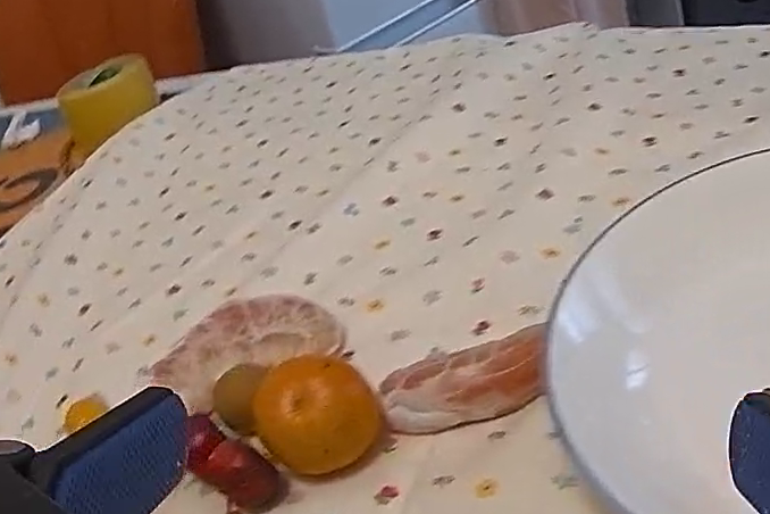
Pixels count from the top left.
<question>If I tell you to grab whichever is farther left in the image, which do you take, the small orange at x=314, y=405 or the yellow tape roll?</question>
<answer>the yellow tape roll</answer>
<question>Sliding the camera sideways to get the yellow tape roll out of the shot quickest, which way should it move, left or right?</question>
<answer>right</answer>
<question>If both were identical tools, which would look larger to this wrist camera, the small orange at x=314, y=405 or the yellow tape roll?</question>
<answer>the small orange</answer>
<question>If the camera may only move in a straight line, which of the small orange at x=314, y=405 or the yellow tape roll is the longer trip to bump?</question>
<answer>the yellow tape roll</answer>
